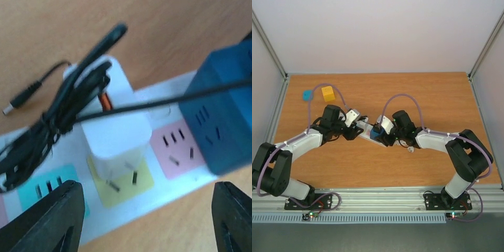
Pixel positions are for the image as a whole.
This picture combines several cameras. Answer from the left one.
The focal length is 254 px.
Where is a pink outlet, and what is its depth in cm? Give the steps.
Position in the image: (178, 147)
Opposite edges: (164, 125), (186, 172)
Span in pixels = sqrt((186 - 164)**2 + (172 - 125)**2) = 52 px
True span ~ 3.4 cm
Depth = focal length * true span / span in pixels = 254 * 3.4 / 52 = 16.6 cm
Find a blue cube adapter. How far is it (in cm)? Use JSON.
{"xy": [227, 121], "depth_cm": 12.9}
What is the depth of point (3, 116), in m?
0.19
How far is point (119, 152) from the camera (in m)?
0.11
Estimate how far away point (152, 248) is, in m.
0.17
